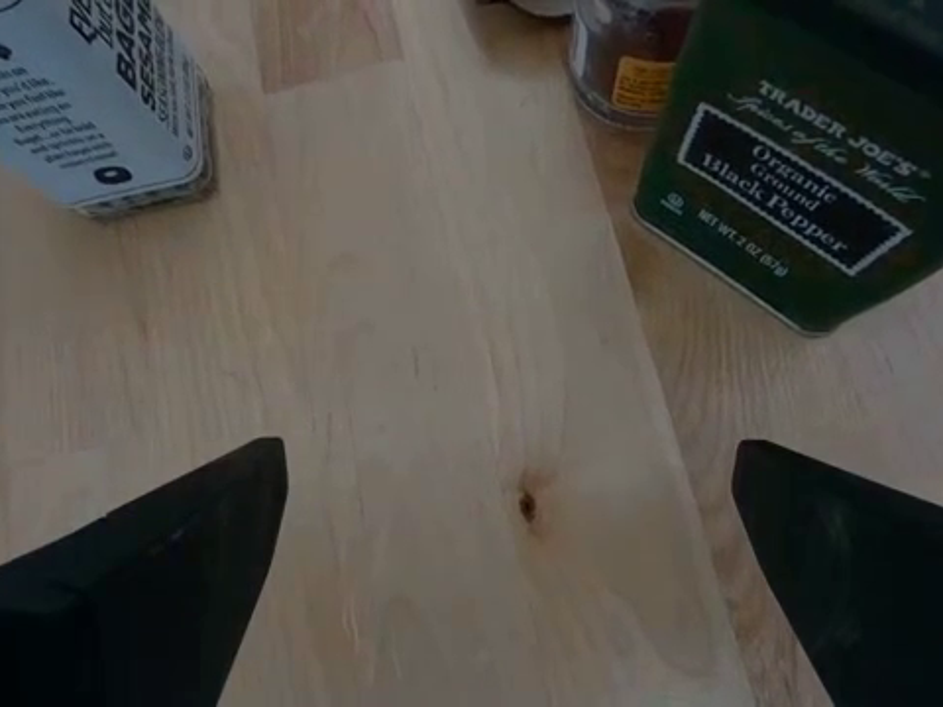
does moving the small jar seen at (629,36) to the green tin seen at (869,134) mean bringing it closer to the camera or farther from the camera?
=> closer
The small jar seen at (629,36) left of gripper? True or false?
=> false
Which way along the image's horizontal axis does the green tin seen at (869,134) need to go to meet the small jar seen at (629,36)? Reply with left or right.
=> left
